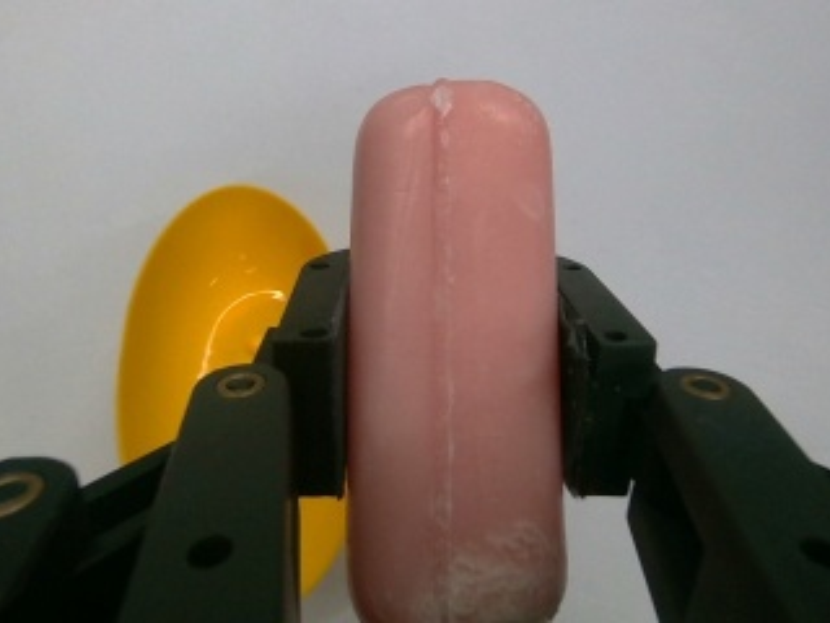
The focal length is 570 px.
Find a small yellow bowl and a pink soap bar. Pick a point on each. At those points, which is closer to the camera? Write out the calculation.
Small yellow bowl: at (234, 247), depth ≈ 19.4 cm
Pink soap bar: at (455, 533), depth ≈ 7.5 cm
Comparison: 7.5 < 19.4
Closer: pink soap bar
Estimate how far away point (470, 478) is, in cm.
7.6
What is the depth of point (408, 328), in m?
0.081
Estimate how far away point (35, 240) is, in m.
0.236
